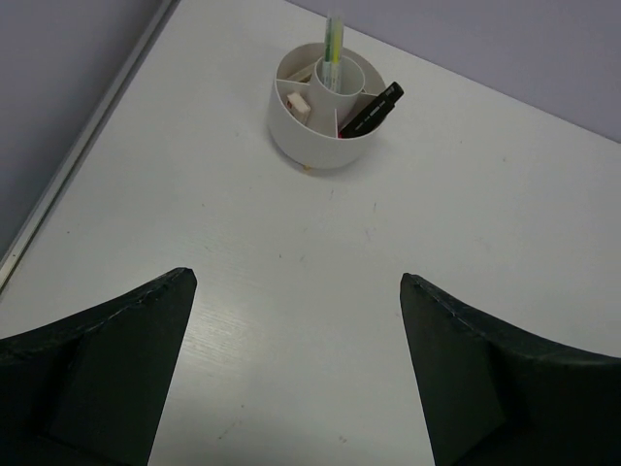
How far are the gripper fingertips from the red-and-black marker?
14.1 inches
